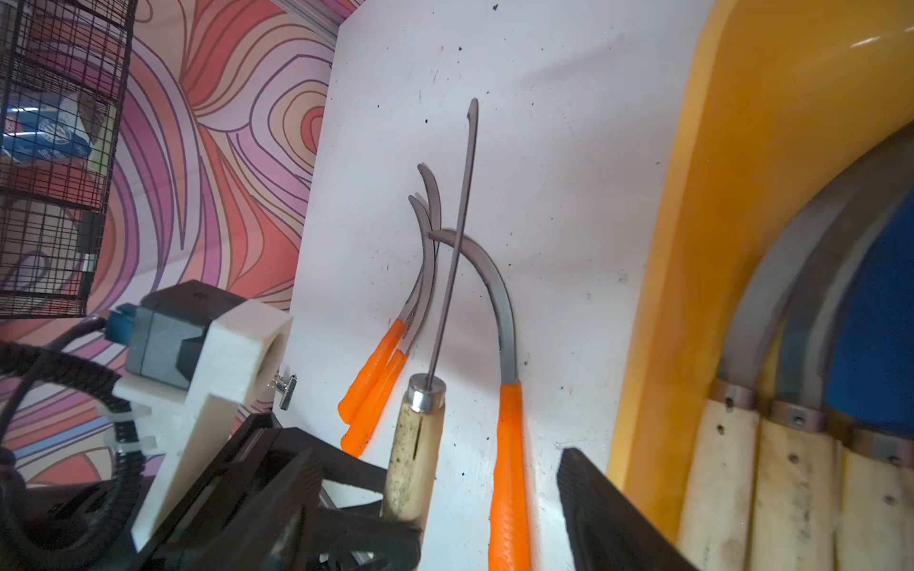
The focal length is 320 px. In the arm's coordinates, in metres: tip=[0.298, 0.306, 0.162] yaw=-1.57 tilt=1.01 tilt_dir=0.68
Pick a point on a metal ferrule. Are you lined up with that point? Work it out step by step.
Metal ferrule: pixel (740, 397)
Going straight down, the gripper lands at: (616, 421)
Offset right in the image ≈ 0.062 m
Offset up in the image ≈ 0.017 m
Image right, in the arm's axes = (cos(yaw), sin(yaw)) = (cos(-1.57), sin(-1.57)) = (0.001, -1.000)
Image up, in the arm's axes = (-sin(yaw), cos(yaw)) = (1.000, 0.001)
Move = offset right × image right + offset up × image up = 0.062 × (0.001, -1.000) + 0.017 × (1.000, 0.001) = (0.017, -0.062) m
Goal = tip + move = (0.298, 0.306) + (0.017, -0.062) = (0.315, 0.244) m
Length of the move = √(0.017² + (-0.062)²) = 0.064 m
Lined up (within 0.02 m)? 0.064 ≥ 0.02, so no
